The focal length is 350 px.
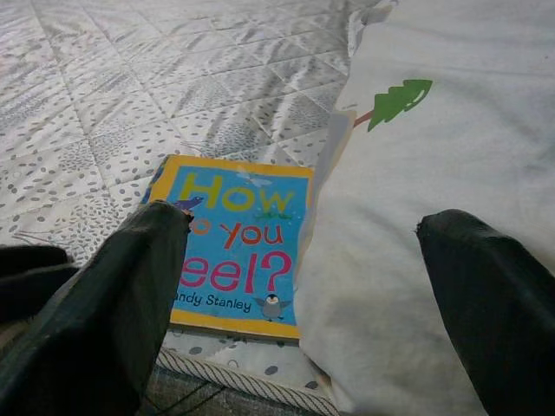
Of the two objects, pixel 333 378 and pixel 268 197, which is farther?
pixel 268 197

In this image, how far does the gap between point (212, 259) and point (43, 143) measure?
0.914ft

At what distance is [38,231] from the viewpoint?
0.313 metres

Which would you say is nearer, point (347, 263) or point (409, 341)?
point (409, 341)

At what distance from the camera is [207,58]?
1.939ft

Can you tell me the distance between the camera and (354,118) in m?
0.267

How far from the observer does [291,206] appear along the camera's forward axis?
0.339m

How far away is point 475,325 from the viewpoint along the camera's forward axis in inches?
3.01

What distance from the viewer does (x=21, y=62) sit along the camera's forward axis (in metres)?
0.579

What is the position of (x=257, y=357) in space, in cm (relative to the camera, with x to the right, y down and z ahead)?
(-1.4, 10.1, 23.8)

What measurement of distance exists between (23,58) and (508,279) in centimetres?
75.2

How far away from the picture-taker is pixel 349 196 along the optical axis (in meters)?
0.209

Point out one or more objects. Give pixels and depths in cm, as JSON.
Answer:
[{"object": "pillow", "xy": [434, 174], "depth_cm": 18.1}, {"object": "book", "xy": [232, 248], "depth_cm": 30.0}]

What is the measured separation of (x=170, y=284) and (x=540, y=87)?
185 mm

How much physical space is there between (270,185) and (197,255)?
0.354 feet

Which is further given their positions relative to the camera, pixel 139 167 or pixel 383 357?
pixel 139 167

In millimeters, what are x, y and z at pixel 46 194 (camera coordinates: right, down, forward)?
(-228, -12, 348)

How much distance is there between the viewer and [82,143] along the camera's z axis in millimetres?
413
